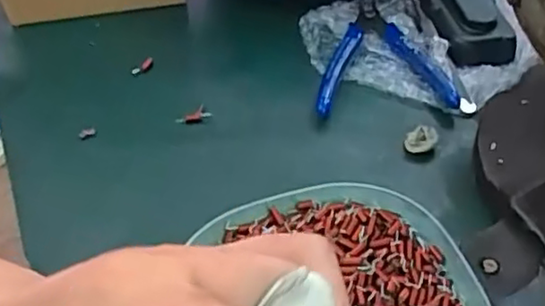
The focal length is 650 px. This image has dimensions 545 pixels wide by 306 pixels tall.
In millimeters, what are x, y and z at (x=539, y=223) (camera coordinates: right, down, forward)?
(125, 33, 290)

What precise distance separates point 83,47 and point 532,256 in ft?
1.08

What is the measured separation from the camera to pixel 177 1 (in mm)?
491

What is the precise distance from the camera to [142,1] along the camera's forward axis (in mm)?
492

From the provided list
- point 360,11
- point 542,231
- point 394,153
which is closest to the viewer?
point 542,231

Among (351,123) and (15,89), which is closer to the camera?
(351,123)

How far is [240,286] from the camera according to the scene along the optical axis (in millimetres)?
171

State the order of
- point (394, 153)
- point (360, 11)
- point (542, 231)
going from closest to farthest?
point (542, 231) < point (394, 153) < point (360, 11)

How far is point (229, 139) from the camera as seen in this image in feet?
1.30

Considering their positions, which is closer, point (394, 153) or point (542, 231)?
point (542, 231)

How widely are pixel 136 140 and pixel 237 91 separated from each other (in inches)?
2.82

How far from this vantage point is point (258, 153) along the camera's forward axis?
1.284ft

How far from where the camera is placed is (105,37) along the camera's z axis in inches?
18.47

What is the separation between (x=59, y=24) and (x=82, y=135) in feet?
0.38

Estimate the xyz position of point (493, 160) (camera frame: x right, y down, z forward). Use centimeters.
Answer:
(12.4, 0.4, 35.1)

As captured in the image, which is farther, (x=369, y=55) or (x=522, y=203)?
(x=369, y=55)

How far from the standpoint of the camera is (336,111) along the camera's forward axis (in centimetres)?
40.6

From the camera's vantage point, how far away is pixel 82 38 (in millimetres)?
471

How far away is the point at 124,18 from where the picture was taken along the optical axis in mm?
482

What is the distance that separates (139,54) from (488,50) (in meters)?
0.23

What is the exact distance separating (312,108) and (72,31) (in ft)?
0.61

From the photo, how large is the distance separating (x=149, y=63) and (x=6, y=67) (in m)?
0.10

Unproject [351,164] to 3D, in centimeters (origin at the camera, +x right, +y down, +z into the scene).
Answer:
(4.7, 0.7, 37.8)
